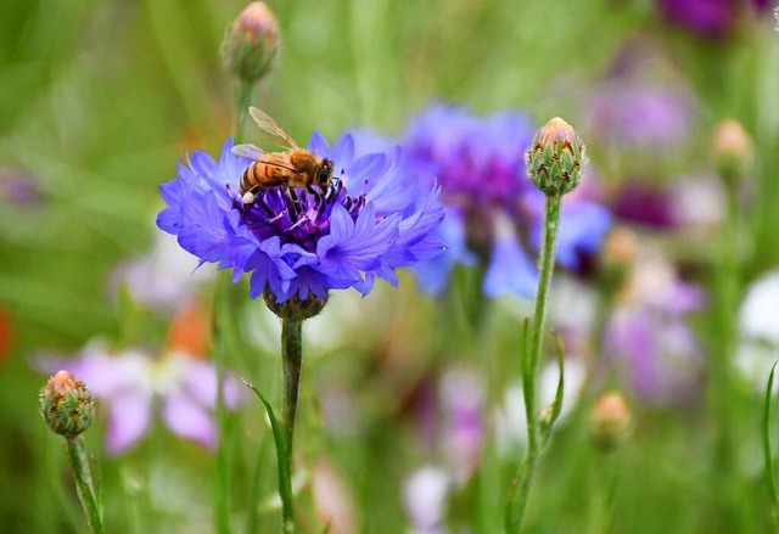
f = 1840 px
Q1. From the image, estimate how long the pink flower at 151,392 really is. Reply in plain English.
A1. Approximately 37 millimeters.

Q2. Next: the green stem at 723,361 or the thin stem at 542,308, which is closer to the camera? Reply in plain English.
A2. It looks like the thin stem is nearer.

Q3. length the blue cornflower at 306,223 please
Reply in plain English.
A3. Somewhere around 35 millimeters.

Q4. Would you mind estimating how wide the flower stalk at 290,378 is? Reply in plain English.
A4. I'd estimate 2 millimeters.

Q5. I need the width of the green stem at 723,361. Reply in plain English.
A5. Close to 3 millimeters.

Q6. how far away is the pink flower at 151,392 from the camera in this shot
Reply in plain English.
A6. Around 346 millimeters.

